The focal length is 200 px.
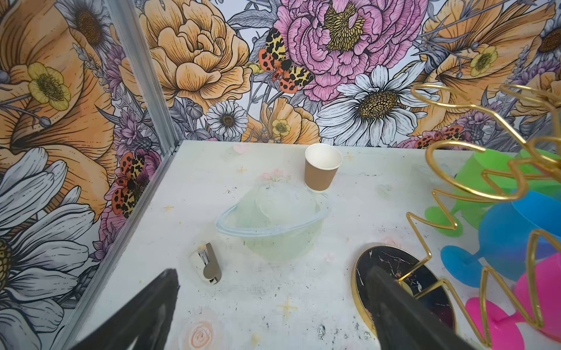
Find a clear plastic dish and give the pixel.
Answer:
(273, 218)

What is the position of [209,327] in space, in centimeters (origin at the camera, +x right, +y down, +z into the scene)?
(-9.9, 23.0, 30.3)

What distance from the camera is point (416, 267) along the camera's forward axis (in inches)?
13.65

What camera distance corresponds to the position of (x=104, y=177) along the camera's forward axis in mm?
406

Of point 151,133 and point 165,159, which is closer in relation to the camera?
point 151,133

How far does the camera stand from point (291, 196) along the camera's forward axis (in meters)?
0.490

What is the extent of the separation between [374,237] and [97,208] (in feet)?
1.870

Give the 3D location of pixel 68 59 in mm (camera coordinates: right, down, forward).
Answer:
(-340, -169, 326)

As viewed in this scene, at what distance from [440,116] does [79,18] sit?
89.0 cm

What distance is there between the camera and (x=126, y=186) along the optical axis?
0.470 meters

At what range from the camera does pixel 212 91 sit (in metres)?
0.557

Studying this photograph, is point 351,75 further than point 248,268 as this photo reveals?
Yes

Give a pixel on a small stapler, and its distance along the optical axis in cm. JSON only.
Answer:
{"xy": [207, 266], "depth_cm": 34.0}

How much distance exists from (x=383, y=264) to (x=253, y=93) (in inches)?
19.27

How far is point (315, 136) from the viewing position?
0.650 metres

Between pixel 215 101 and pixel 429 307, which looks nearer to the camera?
pixel 429 307

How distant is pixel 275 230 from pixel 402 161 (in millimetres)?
454

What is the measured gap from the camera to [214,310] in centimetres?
31.9

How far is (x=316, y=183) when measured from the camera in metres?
0.471
